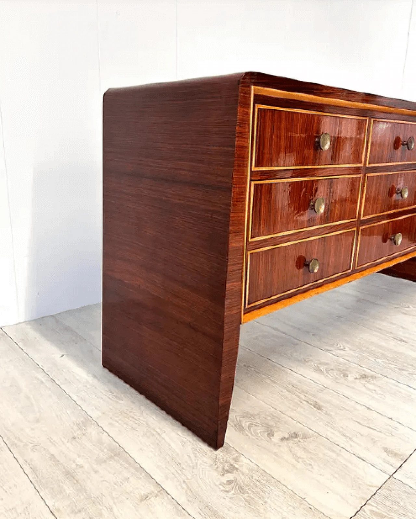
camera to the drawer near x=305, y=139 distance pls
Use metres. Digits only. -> 1.676
